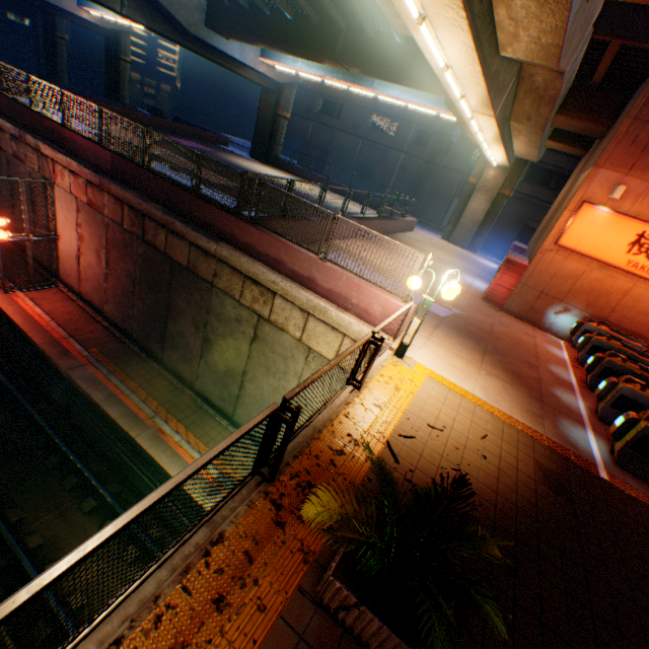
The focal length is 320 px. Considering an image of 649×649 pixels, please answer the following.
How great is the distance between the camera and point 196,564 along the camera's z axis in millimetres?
2949

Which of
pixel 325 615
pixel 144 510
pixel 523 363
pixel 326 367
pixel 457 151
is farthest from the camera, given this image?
pixel 457 151

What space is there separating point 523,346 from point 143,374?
46.0ft

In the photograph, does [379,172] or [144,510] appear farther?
[379,172]

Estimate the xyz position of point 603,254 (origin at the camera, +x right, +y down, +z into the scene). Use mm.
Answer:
(9968, -2515, 11578)

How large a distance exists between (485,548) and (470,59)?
942 centimetres

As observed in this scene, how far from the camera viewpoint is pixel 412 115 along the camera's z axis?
35.4 meters

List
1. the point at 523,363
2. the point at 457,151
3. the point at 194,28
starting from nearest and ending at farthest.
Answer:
the point at 523,363
the point at 194,28
the point at 457,151

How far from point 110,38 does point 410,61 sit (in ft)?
143

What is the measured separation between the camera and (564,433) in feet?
22.7

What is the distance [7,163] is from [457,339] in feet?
71.3

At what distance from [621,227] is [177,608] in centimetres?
1531

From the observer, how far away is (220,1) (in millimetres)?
20391

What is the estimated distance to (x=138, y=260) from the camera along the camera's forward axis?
12.3 metres

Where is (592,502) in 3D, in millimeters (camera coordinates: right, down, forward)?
(4423, 2935, 5352)

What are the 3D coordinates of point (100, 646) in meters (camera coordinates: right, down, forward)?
(-1.62, 2.34, 2.36)

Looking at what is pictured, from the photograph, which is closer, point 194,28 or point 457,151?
point 194,28

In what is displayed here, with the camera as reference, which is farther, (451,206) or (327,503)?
(451,206)

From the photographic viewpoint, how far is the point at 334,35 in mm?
17594

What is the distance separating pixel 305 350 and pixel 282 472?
549cm

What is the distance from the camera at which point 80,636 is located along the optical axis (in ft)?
7.64

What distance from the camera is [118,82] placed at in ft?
136

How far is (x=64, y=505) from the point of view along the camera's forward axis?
9.38 m
